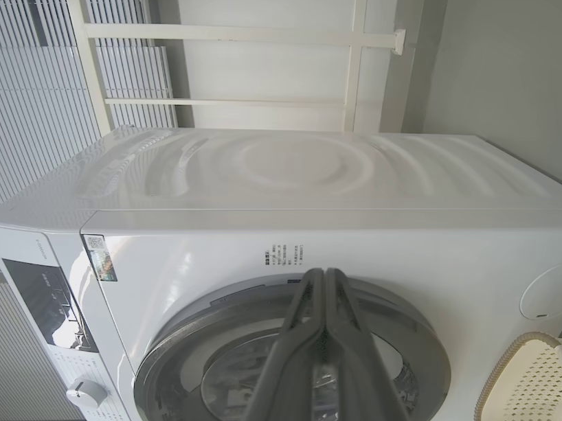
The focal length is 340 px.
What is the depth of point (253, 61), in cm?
120.9
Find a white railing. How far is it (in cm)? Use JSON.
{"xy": [354, 39], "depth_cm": 112.5}
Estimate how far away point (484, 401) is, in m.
0.580
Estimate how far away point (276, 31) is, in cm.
110.2
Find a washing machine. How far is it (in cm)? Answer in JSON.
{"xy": [159, 243], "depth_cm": 39.3}
